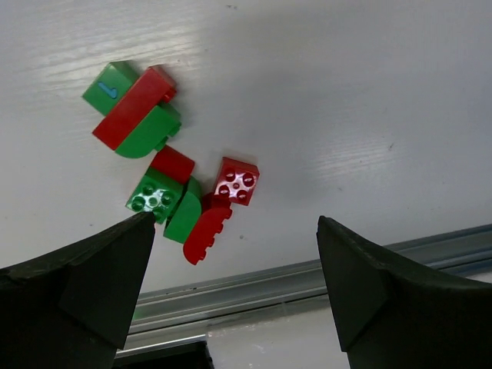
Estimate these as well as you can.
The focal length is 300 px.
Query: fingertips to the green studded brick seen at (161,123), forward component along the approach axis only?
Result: approximately 8.7 centimeters
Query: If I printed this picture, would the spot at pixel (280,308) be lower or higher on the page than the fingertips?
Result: lower
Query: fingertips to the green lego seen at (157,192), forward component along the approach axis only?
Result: approximately 5.8 centimeters
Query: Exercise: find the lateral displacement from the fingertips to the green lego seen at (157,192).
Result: left: 6.0 centimeters
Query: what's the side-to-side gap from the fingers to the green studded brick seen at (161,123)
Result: left: 5.4 centimeters
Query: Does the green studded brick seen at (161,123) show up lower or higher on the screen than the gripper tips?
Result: higher
